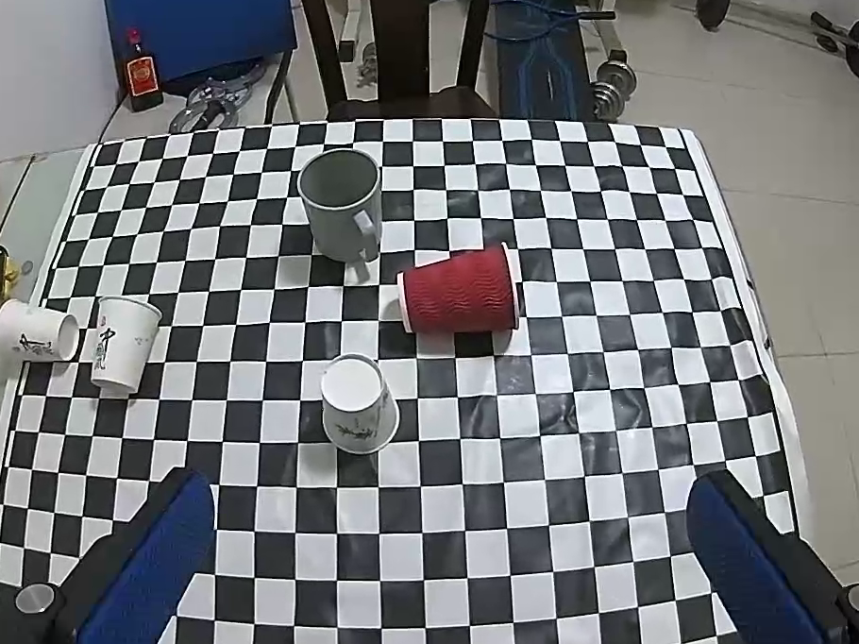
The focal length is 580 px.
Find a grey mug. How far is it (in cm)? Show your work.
Position in the image: (340, 180)
Endpoints: (337, 147), (342, 260)
Size in pixels = sqrt((342 - 337)**2 + (260 - 147)**2) = 113 px
Actual size ~ 12.0 cm
Distance = focal length * actual size / size in pixels = 580 * 12.0 / 113 = 61.6 cm
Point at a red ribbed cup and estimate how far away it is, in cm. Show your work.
Position in the image: (465, 292)
Endpoints: (400, 297), (515, 286)
Size in pixels = sqrt((515 - 400)**2 + (297 - 286)**2) = 116 px
Actual size ~ 10.7 cm
Distance = focal length * actual size / size in pixels = 580 * 10.7 / 116 = 53.5 cm
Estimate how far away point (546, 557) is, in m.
0.48
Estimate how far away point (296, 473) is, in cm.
51.6
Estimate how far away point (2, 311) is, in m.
0.51
